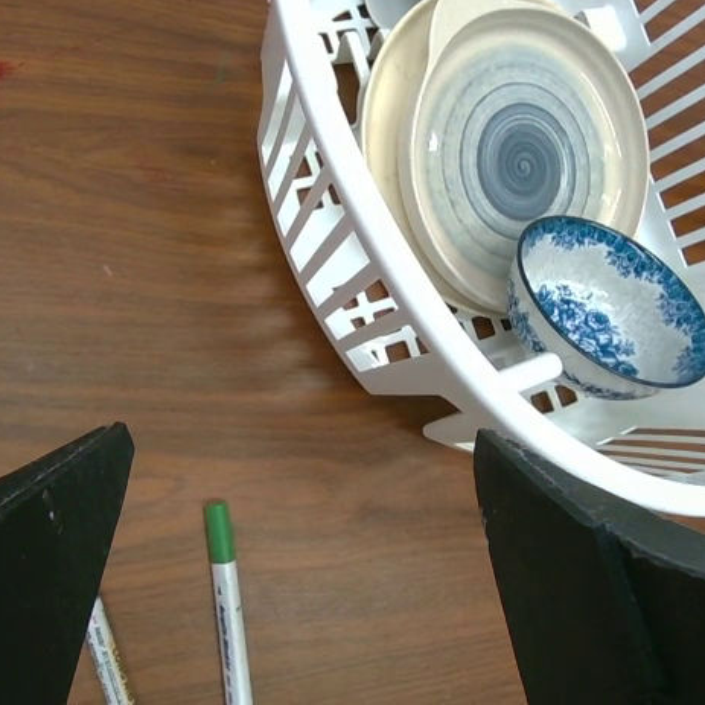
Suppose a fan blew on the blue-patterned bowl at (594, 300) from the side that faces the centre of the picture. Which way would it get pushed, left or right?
right
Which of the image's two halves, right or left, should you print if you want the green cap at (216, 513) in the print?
left
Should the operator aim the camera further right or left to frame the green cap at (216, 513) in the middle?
left
